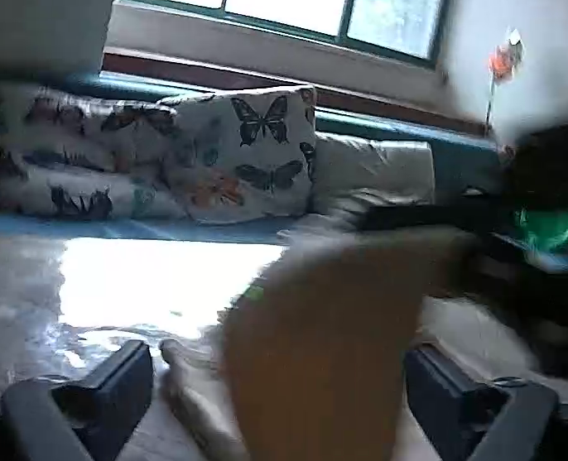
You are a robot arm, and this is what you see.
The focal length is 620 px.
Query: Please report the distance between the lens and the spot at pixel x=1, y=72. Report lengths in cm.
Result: 185.0 centimeters
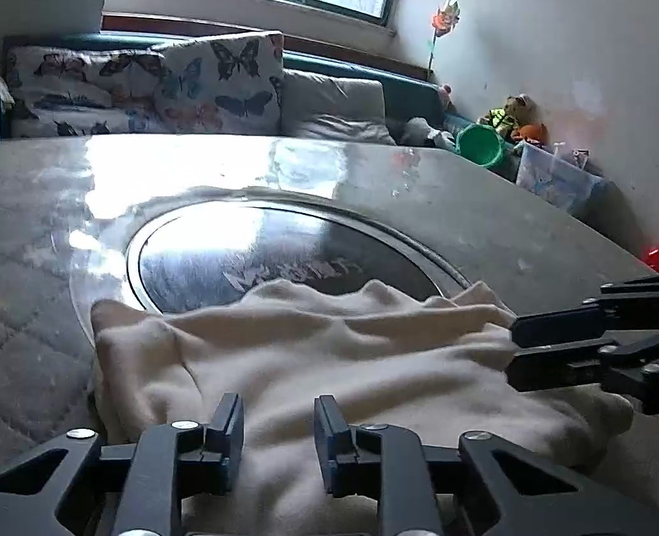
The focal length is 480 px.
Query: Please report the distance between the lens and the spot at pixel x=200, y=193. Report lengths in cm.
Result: 42.0 centimeters
